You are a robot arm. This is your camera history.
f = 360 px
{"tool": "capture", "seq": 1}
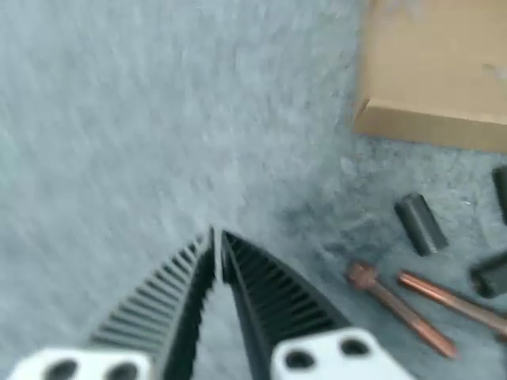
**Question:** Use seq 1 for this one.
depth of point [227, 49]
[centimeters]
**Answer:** 25.0

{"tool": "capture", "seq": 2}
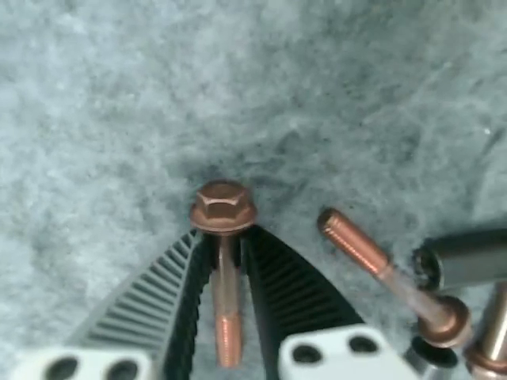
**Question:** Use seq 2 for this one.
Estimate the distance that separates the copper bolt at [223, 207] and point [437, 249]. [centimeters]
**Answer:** 7.5

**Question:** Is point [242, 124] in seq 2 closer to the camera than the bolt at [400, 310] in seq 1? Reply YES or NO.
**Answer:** YES

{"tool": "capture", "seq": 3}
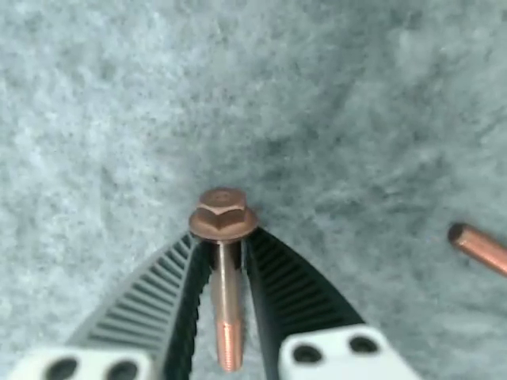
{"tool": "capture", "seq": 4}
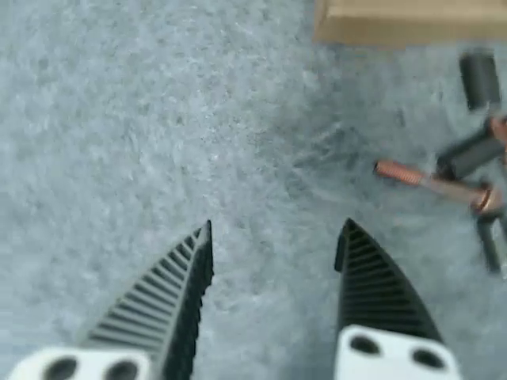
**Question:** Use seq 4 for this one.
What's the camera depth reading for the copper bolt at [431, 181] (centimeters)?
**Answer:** 21.9

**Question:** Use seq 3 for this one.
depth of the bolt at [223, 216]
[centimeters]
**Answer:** 10.9

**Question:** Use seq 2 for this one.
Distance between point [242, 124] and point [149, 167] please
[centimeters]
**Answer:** 3.3

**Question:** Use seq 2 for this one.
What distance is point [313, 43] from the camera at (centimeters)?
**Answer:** 10.2

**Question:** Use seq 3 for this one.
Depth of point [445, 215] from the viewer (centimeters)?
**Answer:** 12.7

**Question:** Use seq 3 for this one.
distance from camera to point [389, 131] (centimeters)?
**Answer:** 12.0

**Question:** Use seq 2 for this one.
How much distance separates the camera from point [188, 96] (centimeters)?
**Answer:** 10.6

